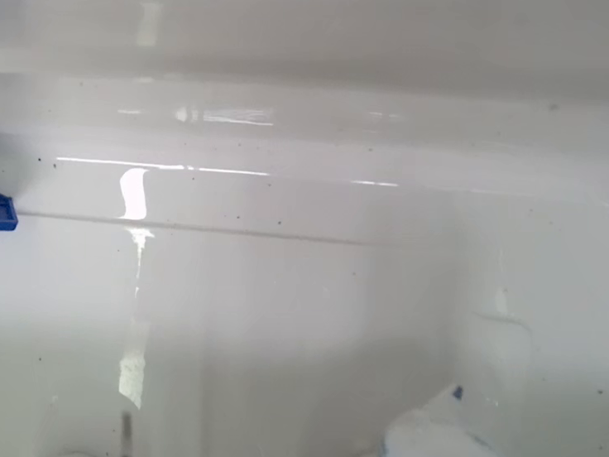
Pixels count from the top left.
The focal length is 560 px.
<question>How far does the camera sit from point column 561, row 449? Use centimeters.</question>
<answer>Point column 561, row 449 sits about 22.9 centimeters away.</answer>
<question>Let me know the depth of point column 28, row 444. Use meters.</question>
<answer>Looks like 0.199 meters.</answer>
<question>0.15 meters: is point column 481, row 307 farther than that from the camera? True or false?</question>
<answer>True</answer>
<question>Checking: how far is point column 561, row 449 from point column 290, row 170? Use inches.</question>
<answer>4.9 inches or so.</answer>
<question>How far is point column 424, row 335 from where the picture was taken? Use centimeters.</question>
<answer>Its depth is about 21.5 centimeters.</answer>
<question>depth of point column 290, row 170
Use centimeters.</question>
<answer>Around 19.9 centimeters.</answer>
